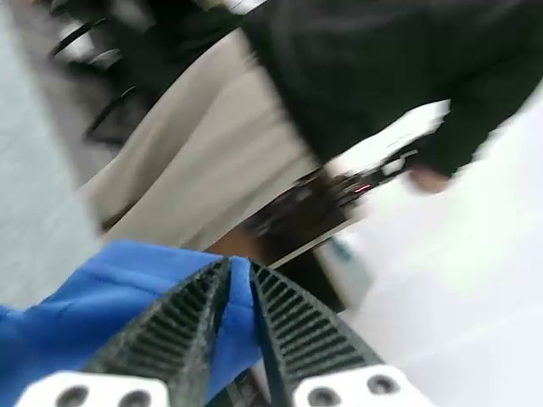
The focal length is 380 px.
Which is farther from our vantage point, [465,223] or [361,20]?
[465,223]

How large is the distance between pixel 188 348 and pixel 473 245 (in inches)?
59.95

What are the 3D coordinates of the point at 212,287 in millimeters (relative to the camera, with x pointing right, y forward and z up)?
(-16, 112, -26)

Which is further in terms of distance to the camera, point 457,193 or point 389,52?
point 457,193

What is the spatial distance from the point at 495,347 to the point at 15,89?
4.703 feet

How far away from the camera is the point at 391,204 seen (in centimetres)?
159.2

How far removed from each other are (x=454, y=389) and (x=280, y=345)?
4.676ft

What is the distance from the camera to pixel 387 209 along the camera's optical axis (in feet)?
5.224

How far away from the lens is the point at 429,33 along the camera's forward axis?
588mm

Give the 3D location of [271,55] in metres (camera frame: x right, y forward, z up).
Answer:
(0.008, 0.631, 0.235)

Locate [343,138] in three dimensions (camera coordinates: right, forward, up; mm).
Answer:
(135, 678, 106)

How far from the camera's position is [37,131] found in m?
0.550

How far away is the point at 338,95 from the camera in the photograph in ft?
2.067

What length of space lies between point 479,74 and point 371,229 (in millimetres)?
1025

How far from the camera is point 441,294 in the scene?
1375 millimetres

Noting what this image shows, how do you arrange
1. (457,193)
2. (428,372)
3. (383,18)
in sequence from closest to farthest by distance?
(383,18) → (428,372) → (457,193)

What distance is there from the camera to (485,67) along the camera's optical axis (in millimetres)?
615

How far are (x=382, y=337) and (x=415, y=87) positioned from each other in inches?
40.92

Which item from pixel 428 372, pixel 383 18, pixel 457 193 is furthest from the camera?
pixel 457 193

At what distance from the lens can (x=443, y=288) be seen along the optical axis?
138.2 centimetres

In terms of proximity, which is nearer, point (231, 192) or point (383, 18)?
point (383, 18)

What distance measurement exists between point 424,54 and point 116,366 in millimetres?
646

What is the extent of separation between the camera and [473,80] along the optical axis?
636mm
